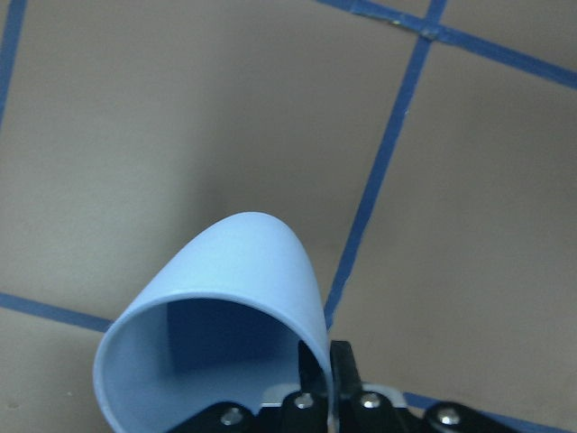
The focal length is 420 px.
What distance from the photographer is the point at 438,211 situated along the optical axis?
278 millimetres

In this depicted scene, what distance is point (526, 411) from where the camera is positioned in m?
0.304

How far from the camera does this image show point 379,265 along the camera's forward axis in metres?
0.281

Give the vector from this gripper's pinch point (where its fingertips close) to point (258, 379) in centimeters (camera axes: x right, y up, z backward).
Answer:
(-2.7, -1.5, -2.7)

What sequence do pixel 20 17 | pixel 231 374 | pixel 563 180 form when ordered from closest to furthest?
pixel 231 374 → pixel 20 17 → pixel 563 180

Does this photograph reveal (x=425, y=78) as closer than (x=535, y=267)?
Yes

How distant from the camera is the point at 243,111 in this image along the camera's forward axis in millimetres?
262

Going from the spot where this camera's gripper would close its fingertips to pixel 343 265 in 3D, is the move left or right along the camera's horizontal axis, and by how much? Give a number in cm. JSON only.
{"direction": "right", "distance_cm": 2.3}

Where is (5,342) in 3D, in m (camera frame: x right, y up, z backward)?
(-0.187, -0.081, -0.273)

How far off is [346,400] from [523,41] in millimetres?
258

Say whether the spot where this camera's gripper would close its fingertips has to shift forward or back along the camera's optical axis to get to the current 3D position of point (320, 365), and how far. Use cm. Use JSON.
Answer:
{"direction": "back", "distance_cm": 2.6}

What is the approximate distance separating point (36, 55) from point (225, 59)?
113 mm

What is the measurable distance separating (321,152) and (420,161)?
0.215ft

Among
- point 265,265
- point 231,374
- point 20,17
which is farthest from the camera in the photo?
point 20,17

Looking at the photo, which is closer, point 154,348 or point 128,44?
point 154,348

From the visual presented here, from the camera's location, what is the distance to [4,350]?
27.4 centimetres

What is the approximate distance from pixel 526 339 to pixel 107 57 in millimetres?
336

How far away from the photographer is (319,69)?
0.261 meters

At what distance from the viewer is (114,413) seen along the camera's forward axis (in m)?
0.144

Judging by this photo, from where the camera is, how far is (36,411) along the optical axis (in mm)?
281

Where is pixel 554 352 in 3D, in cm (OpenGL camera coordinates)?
(18.9, -9.6, -29.9)

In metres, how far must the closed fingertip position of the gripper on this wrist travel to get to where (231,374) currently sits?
0.050

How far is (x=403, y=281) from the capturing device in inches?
11.18

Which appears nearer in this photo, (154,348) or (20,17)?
(154,348)

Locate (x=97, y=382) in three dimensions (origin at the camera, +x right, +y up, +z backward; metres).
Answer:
(-0.065, -0.055, -0.140)

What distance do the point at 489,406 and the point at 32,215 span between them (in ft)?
1.107

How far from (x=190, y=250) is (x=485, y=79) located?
218 mm
